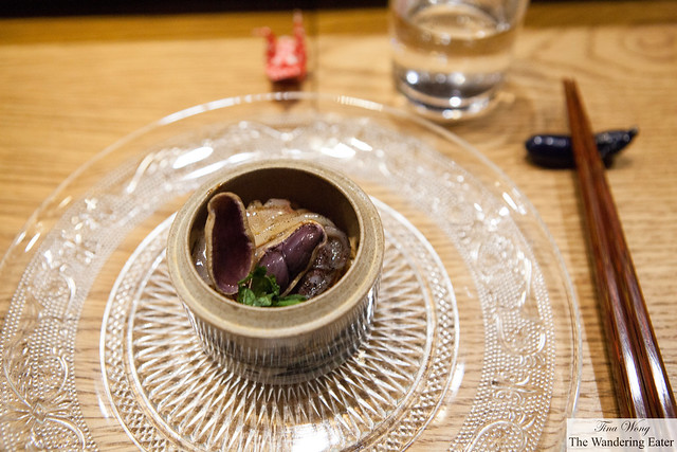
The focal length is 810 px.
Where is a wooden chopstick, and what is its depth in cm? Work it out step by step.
Position in the image: (618, 283)
Edge pixels: (567, 79), (650, 416)
Apparent size = sqrt((650 - 567)**2 + (416 - 79)**2) = 347 px
Actual size ~ 14.7 cm
Distance from the camera = focal length * actual size / apparent size = 810 * 14.7 / 347 = 34.3 cm
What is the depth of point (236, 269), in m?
0.32
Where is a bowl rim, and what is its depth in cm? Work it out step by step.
Position in the image: (294, 313)
Edge pixels: (174, 279), (383, 246)
Apparent size = sqrt((383 - 174)**2 + (279 - 246)**2) = 212 px
Actual size ~ 7.9 cm
Distance from the camera = focal length * actual size / apparent size = 810 * 7.9 / 212 = 30.2 cm
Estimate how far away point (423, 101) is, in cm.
45.4
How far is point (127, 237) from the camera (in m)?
0.37
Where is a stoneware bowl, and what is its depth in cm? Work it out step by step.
Position in the image: (288, 325)
Edge pixels: (267, 382), (300, 162)
Apparent size = sqrt((300 - 267)**2 + (382 - 162)**2) = 222 px
Actual size ~ 8.5 cm
Distance from the camera = focal length * actual size / apparent size = 810 * 8.5 / 222 = 31.0 cm
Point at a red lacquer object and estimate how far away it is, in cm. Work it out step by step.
Position in the image: (286, 53)
Edge pixels: (281, 80), (295, 12)
Apparent size = sqrt((295 - 281)**2 + (80 - 12)**2) = 69 px
Actual size ~ 4.1 cm
Distance from the camera = focal length * actual size / apparent size = 810 * 4.1 / 69 = 48.1 cm
